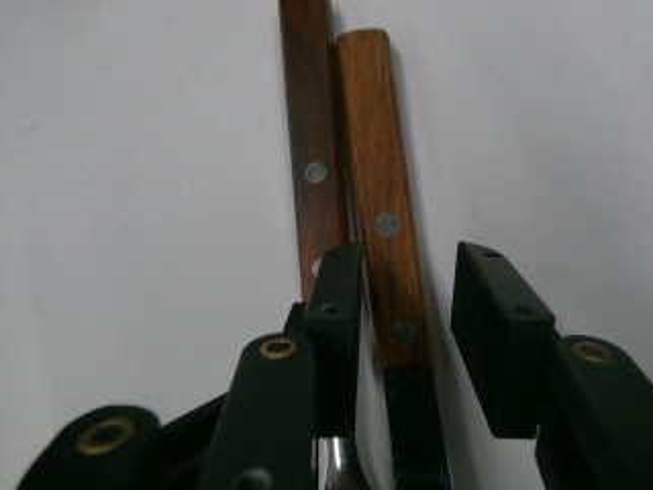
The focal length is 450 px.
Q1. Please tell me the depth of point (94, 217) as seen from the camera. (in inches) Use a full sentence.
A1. From the viewpoint of this photo, point (94, 217) is 5.4 in away.

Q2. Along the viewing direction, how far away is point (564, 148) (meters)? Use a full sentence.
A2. From the lens, point (564, 148) is about 0.118 m away.

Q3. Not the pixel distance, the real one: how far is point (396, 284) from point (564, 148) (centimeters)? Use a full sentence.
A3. A straight line from point (396, 284) to point (564, 148) would be 6.9 cm long.

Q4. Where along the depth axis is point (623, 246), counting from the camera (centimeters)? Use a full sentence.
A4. The z-distance from the camera to point (623, 246) is 10.9 cm.

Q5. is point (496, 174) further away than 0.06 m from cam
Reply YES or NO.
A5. YES

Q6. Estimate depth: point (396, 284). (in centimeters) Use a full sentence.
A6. In this image, the depth of point (396, 284) is roughly 9.0 cm.

